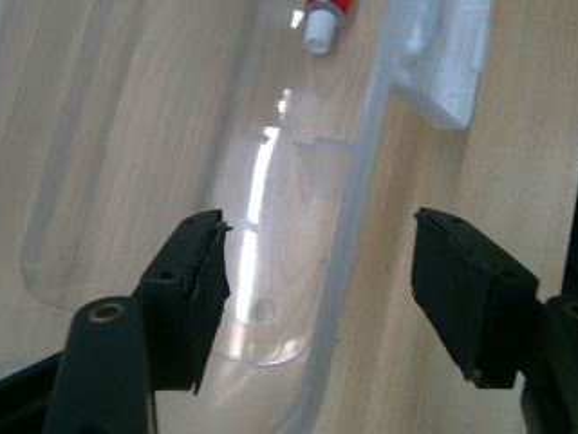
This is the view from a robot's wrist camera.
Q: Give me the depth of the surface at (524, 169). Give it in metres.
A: 0.197 m.
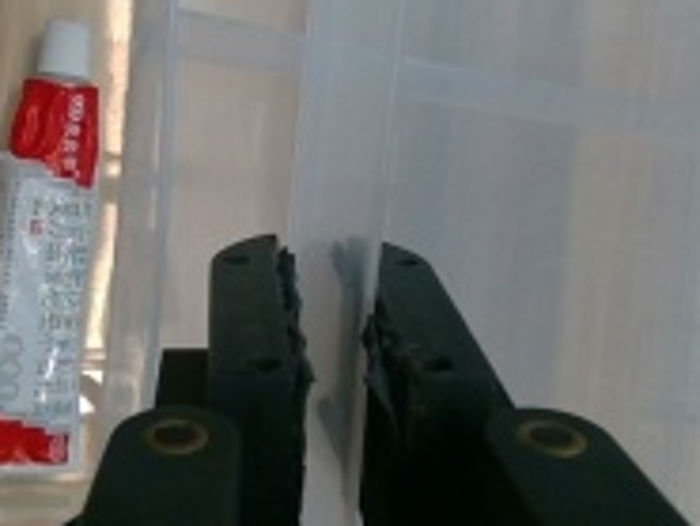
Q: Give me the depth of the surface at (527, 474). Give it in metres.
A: 0.068 m.
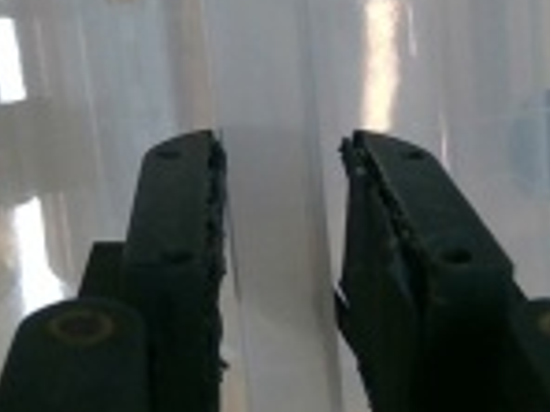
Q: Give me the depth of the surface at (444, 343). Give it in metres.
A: 0.077 m.
